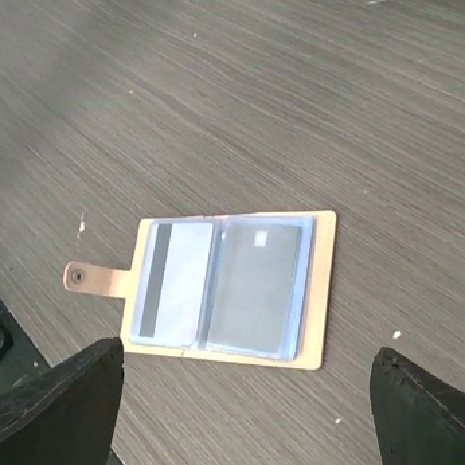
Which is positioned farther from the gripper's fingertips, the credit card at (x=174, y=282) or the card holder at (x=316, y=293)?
The credit card.
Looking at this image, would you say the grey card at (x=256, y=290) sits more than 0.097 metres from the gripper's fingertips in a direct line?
Yes.
